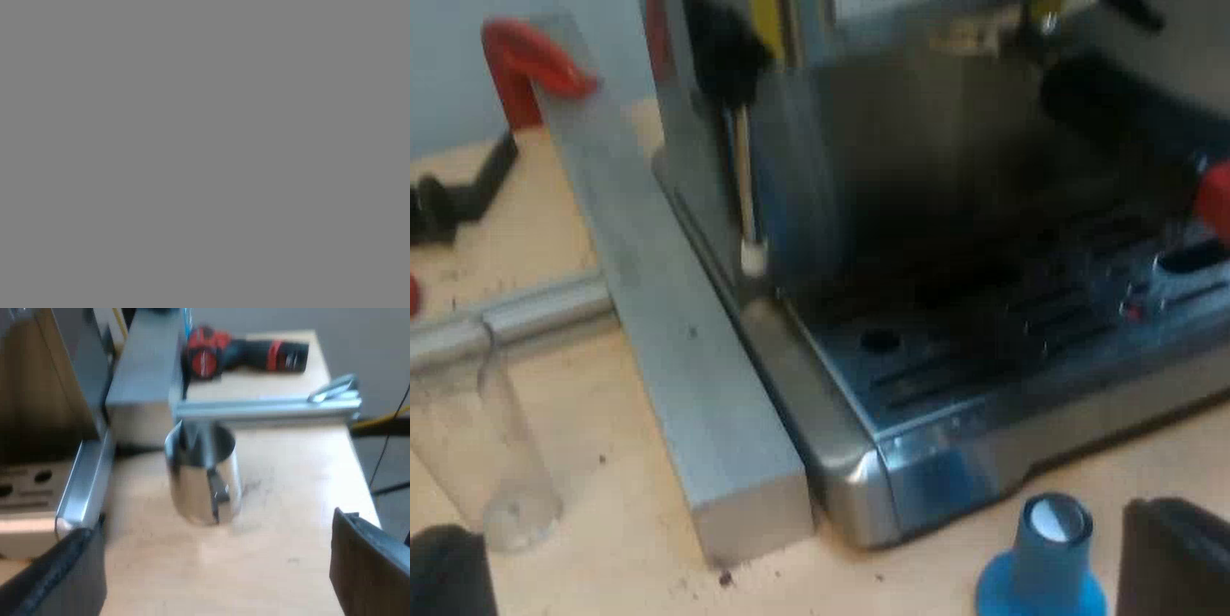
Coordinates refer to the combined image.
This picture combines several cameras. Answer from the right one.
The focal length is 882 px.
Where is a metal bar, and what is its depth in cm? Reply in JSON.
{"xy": [668, 322], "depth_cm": 44.8}
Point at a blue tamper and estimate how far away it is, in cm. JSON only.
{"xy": [1045, 584], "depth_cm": 33.0}
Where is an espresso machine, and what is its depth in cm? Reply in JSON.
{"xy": [938, 220], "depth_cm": 46.5}
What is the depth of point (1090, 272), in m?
0.43
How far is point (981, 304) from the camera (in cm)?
42.7
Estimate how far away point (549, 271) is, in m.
0.57
